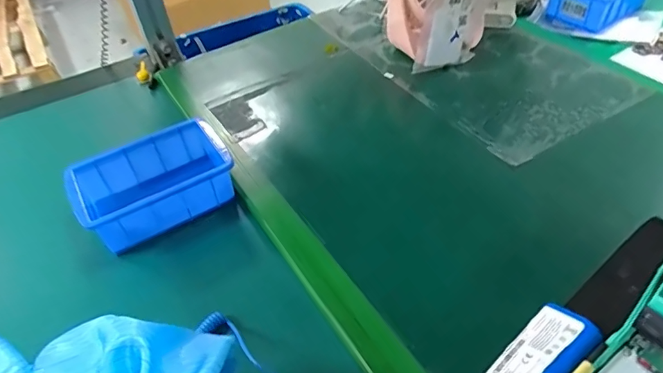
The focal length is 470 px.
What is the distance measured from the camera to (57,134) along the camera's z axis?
65.0 cm

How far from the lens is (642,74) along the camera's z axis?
0.566m

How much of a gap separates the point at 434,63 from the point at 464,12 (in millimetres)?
70

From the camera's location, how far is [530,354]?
10.26 inches

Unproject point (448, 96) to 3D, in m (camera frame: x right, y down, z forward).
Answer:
(0.150, -0.116, 0.600)

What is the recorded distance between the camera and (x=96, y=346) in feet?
0.751

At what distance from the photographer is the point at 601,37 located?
2.165 feet

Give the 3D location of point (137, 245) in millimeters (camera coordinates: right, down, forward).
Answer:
(-184, 56, 443)

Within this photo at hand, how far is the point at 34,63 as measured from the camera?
1595 mm

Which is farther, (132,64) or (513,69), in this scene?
(132,64)

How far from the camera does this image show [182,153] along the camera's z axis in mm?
506

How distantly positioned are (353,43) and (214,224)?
0.342m

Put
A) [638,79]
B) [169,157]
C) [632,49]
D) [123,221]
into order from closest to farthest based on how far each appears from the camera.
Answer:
[123,221] < [169,157] < [638,79] < [632,49]

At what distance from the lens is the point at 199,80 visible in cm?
63.2

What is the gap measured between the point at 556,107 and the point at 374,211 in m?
0.262

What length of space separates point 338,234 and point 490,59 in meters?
0.312

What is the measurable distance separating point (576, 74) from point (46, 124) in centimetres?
68.4

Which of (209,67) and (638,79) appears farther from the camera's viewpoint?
(209,67)

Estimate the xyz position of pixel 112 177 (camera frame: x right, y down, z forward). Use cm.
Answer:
(-22.3, -0.9, 47.4)

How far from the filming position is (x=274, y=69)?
2.076 ft

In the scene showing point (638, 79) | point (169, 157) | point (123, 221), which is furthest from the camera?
point (638, 79)

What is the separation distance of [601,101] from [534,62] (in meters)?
0.104

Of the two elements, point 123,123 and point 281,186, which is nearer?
point 281,186
